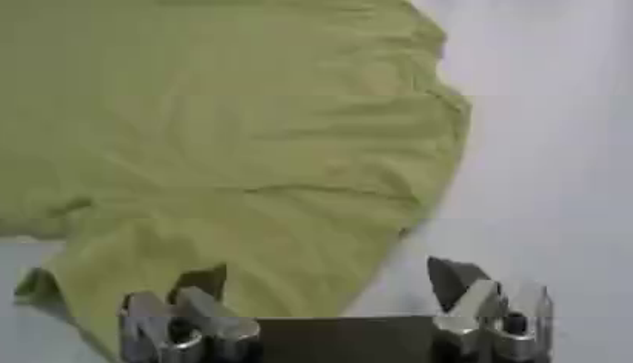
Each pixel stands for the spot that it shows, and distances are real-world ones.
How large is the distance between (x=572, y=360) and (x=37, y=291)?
0.243 meters

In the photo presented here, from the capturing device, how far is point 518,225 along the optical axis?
274 mm

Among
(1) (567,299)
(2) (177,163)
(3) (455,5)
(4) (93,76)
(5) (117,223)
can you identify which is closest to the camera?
(1) (567,299)

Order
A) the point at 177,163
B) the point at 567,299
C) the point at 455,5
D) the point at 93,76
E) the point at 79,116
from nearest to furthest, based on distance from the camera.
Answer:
the point at 567,299, the point at 177,163, the point at 79,116, the point at 93,76, the point at 455,5

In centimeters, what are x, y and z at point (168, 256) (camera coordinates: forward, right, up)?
(24.7, -7.2, -3.6)

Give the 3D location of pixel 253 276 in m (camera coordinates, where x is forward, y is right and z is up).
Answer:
(0.236, -0.029, -0.044)

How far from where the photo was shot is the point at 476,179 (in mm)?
306

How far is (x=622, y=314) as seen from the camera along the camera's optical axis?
0.749 ft

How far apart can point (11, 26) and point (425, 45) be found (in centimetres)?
41.8

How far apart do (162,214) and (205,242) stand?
3.5cm

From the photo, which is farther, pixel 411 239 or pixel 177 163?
pixel 177 163

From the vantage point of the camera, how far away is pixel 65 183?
0.978ft

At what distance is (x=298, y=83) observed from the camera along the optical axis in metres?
0.389

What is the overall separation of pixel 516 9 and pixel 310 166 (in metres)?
0.341

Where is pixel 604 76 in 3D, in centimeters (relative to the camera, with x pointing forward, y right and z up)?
(40.3, 23.4, 8.6)

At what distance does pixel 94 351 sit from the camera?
216 mm

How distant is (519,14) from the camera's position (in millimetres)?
502

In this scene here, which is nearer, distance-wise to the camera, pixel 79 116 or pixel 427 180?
pixel 427 180

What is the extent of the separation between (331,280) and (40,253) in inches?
6.01

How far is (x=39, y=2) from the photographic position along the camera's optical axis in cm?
56.3

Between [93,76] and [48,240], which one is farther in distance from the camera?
[93,76]

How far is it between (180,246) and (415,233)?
0.122m

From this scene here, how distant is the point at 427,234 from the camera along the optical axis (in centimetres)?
27.1
